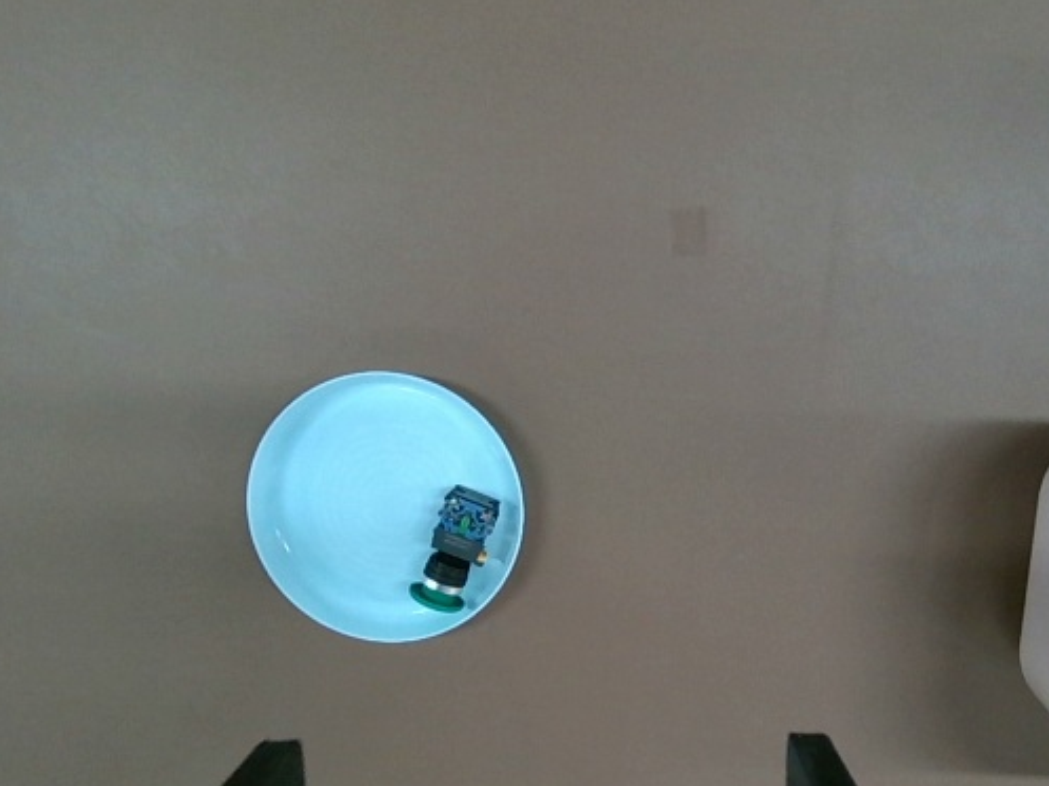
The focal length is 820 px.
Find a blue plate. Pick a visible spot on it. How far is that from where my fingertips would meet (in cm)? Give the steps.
Where the fingertips would meet: pixel (552, 751), depth ≈ 16.4 cm
Blue plate: pixel (354, 466), depth ≈ 54.8 cm
Ahead = object depth - fingertip depth = 54.8 - 16.4 = 38.4 cm
Right of the fingertips ≈ -15.7 cm
Down from the fingertips ≈ -4.6 cm
Distance = sqrt(ahead^2 + right^2 + down^2) = sqrt(38.4^2 + (-15.7)^2 + (-4.6)^2) = 41.7 cm
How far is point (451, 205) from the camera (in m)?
0.52
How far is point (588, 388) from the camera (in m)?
0.54
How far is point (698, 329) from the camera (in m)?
0.53
